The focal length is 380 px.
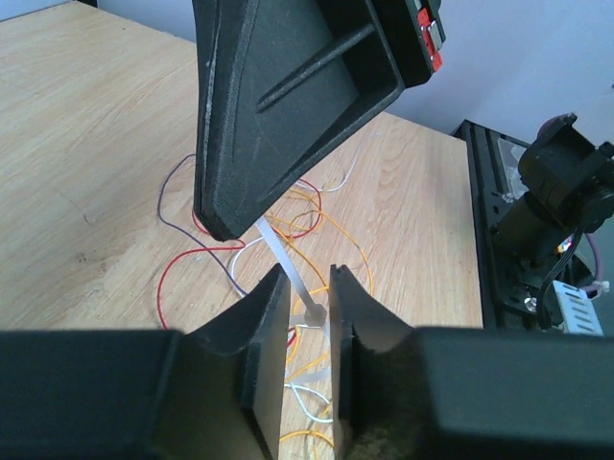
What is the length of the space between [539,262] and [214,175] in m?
0.427

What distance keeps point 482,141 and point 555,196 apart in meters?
0.315

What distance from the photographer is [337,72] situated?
0.424 feet

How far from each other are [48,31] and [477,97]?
67.9 cm

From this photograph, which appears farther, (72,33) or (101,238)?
(72,33)

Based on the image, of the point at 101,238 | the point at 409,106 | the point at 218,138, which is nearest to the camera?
the point at 218,138

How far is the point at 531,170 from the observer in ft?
1.226

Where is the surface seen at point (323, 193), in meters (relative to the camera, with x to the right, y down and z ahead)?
(0.019, -0.044, 0.438)

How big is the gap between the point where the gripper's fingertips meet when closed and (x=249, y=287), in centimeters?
18.3

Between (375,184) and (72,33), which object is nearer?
(375,184)

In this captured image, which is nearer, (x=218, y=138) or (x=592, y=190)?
(x=218, y=138)

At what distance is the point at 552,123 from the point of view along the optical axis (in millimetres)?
363

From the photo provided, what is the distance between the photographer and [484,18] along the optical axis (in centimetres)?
56.1

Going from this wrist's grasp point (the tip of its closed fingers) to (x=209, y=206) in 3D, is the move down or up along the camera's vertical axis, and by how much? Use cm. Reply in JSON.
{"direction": "up", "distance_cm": 2.4}

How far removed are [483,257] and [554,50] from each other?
0.378 m

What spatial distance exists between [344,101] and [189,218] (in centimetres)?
26.5

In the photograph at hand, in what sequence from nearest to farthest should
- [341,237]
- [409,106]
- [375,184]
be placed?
[341,237] → [375,184] → [409,106]

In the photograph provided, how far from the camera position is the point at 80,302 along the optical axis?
279 mm

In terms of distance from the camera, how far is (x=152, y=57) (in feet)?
1.837

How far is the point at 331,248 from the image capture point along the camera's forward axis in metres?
0.380

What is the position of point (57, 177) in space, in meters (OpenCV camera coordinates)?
(-0.239, -0.051, 0.356)

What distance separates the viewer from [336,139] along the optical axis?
0.403ft

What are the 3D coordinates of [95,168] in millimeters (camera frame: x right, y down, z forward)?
(-215, -64, 377)

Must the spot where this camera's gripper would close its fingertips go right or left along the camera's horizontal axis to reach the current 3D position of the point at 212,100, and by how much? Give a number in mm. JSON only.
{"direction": "left", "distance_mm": 20}

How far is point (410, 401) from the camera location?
36mm

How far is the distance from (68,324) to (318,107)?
0.249 meters

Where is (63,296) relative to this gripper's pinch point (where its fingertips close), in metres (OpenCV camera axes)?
(-0.176, 0.031, 0.129)
